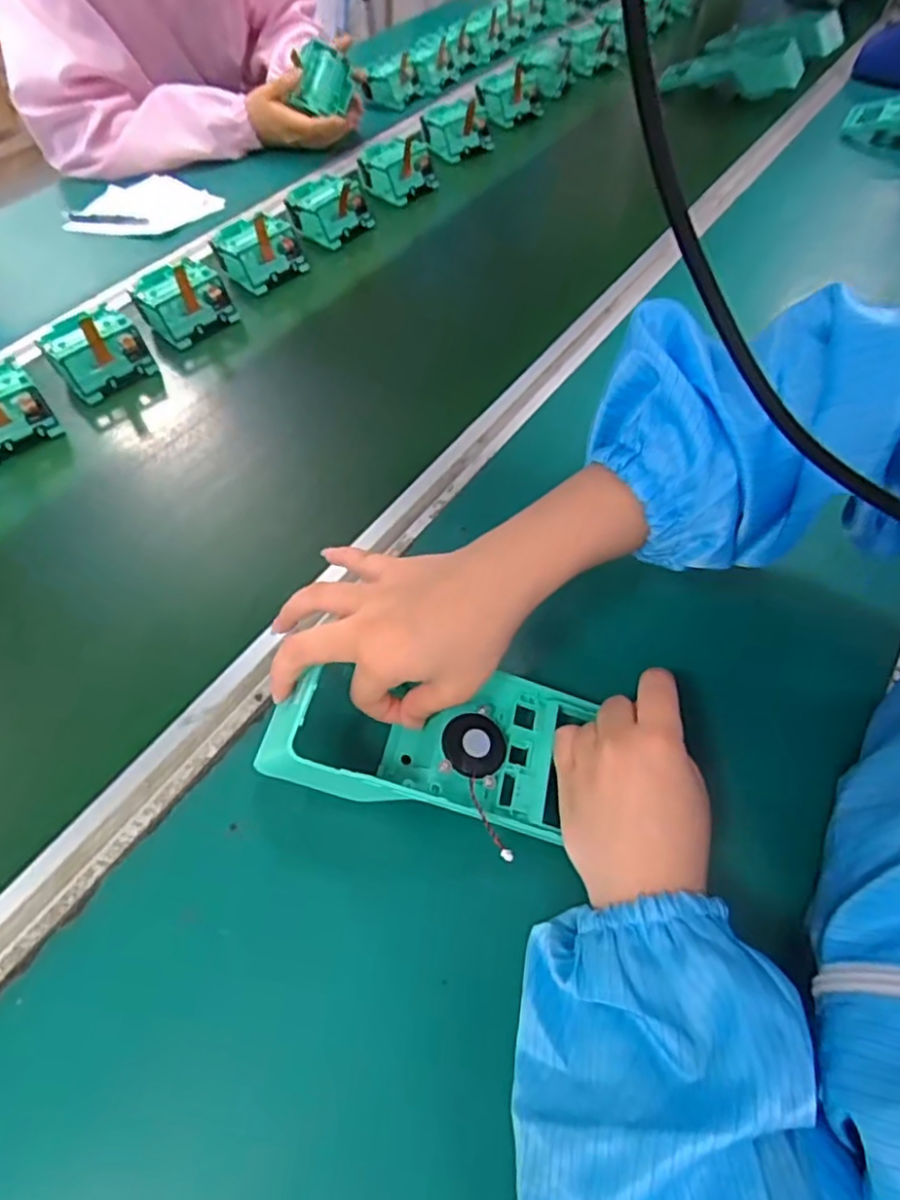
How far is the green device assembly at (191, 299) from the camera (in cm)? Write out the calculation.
Edge pixels: (145, 322), (222, 280)
True span ~ 8.6 cm
Span in the image = sqrt((222 - 145)**2 + (322 - 280)**2) = 88 px
Focal length ~ 660 px
Depth = focal length * true span / span in the image = 660 * 8.6 / 88 = 64.5 cm
